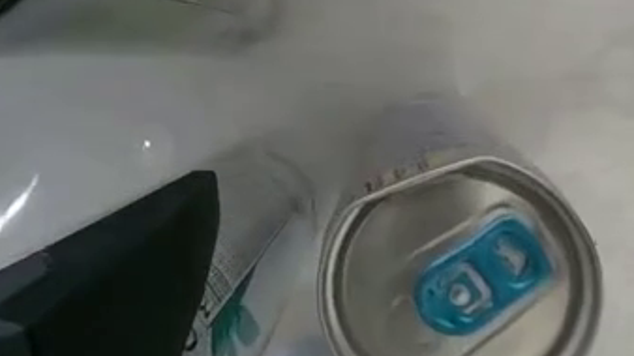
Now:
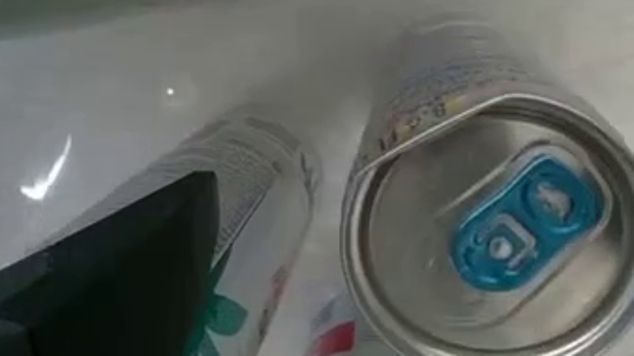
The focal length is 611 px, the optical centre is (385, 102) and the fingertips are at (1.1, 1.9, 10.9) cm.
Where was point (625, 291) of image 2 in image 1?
[566, 347]
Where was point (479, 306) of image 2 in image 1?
[433, 348]
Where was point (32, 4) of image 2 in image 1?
[75, 26]
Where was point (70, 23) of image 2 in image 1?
[96, 50]
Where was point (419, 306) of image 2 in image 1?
[378, 343]
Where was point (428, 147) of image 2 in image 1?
[407, 195]
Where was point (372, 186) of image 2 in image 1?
[353, 223]
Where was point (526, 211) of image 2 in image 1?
[486, 264]
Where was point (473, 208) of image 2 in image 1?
[439, 255]
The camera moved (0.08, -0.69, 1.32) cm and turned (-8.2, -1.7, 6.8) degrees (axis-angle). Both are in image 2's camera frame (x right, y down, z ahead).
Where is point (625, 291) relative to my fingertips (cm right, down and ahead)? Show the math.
In image 1: (566, 347)
Lens distortion: small
Without the rotation = (566, 347) rotated by (8.2, 1.7, -6.8) degrees = (600, 229)
Shift in y = 229 − 291 = -62 px
Pixels from centre = 229 − 102 = 127 px
Depth = (focal length × move down − pixels from centre × move ahead) / shift = (611 × (-0.69) − 127 × 1.32) / (-62) = (-421.59 − 167.64) / (-62) = -589.23 / (-62) = 9.5 cm
Right of the camera = (x − centre x) × depth / focal length = (625 − 385) × 9.5 / 611 = 3.7 cm
Down from the camera = (y − centre y) × depth / focal length = (291 − 102) × 9.5 / 611 = 2.9 cm
Offset = (right, down, depth) − fingertips = (3.7, 2.9, 9.5) − (1.1, 1.9, 10.9) = (2.6, 1.0, -1.4) cm
If I closed now, would that point be between the fingertips? maybe
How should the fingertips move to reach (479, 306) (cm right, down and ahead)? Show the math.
In image 1: (433, 348)
Lens distortion: small
Without the rotation = (433, 348) rotated by (8.2, 1.7, -6.8) degrees = (471, 244)
Shift in y = 244 − 306 = -62 px
Pixels from centre = 244 − 102 = 142 px
Depth = (focal length × move down − pixels from centre × move ahead) / shift = (611 × (-0.69) − 142 × 1.32) / (-62) = (-421.59 − 187.44) / (-62) = -609.03 / (-62) = 9.8 cm
Right of the camera = (x − centre x) × depth / focal length = (479 − 385) × 9.8 / 611 = 1.5 cm
Down from the camera = (y − centre y) × depth / focal length = (306 − 102) × 9.8 / 611 = 3.3 cm
Offset = (right, down, depth) − fingertips = (1.5, 3.3, 9.8) − (1.1, 1.9, 10.9) = (0.4, 1.4, -1.1) cm
If I closed now, would that point be between the fingertips? yes
